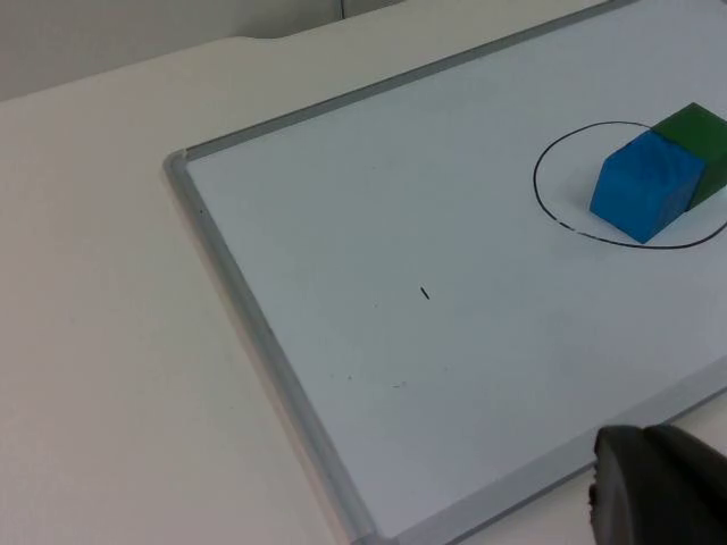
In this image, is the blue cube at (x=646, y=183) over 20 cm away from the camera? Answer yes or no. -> Yes
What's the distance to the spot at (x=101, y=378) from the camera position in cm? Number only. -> 45.7
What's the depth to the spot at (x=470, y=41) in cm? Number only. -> 69.3
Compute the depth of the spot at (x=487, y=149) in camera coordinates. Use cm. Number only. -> 58.4
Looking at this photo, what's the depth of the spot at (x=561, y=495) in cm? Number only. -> 39.2
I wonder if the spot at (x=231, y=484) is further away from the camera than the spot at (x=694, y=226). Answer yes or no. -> No
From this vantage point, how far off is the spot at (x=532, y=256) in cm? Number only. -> 50.6
